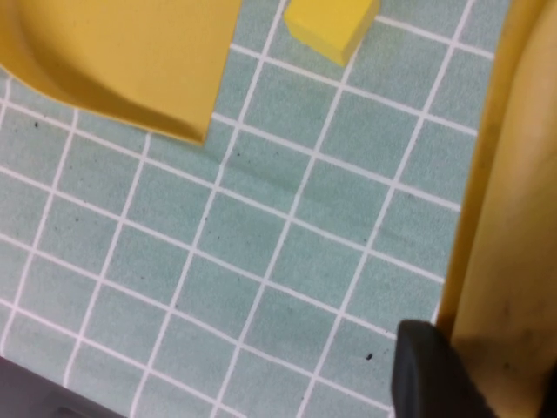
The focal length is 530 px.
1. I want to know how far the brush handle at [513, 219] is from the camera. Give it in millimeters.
90 millimeters
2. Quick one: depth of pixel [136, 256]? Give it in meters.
0.327 meters
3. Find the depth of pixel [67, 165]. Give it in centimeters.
33.0 centimeters
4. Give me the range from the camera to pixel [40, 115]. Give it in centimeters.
33.0 centimeters
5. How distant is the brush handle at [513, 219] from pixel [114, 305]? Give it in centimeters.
28.5 centimeters
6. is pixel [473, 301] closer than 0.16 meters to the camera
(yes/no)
Yes
